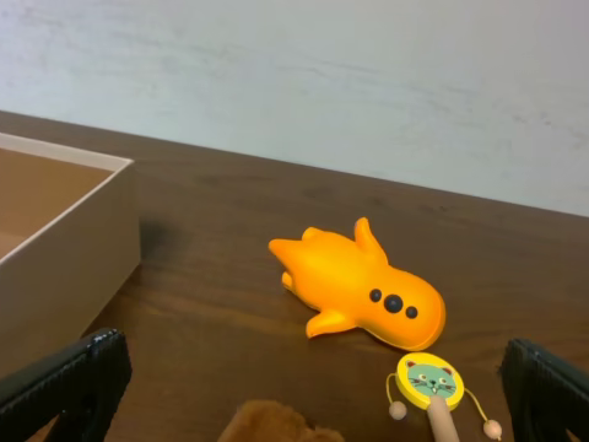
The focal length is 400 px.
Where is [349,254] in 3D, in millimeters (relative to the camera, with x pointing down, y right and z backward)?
(27, 45, -324)

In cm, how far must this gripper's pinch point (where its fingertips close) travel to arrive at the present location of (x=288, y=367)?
21.6

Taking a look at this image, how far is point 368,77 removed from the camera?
0.55 m

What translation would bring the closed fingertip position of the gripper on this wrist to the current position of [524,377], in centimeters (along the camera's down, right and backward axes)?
(0.0, 4.6, 1.0)

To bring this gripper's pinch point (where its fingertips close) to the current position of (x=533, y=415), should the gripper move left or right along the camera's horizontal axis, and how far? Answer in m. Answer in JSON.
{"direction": "right", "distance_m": 0.047}

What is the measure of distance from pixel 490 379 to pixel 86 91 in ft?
2.07

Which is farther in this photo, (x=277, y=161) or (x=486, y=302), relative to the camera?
(x=277, y=161)

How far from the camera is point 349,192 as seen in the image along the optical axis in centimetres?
56.4

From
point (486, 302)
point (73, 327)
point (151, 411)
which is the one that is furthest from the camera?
point (486, 302)

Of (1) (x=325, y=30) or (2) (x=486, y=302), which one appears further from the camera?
(1) (x=325, y=30)

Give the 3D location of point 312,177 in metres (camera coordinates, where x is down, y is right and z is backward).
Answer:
(-0.064, 0.027, -0.586)

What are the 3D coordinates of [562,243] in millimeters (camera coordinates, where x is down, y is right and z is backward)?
(31, 365, -523)

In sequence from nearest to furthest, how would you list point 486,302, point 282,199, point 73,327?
point 73,327 < point 486,302 < point 282,199

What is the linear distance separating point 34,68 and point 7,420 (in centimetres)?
66.8

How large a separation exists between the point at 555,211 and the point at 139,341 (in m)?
0.62

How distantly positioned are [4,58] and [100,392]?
0.68 metres

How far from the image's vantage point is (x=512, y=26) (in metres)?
0.50

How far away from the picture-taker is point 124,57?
566mm

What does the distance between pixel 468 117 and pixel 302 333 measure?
16.41 inches

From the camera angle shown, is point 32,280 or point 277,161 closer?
point 32,280

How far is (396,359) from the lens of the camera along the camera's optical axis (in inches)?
12.46

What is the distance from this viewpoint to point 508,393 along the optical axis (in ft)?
0.30

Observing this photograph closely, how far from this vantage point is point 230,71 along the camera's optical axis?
22.19 inches

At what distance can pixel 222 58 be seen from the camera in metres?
0.56

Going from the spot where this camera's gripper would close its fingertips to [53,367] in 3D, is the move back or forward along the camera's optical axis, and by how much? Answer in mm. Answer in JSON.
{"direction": "back", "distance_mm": 19}

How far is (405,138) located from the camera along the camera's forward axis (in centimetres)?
58.7

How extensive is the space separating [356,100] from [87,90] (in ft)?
1.29
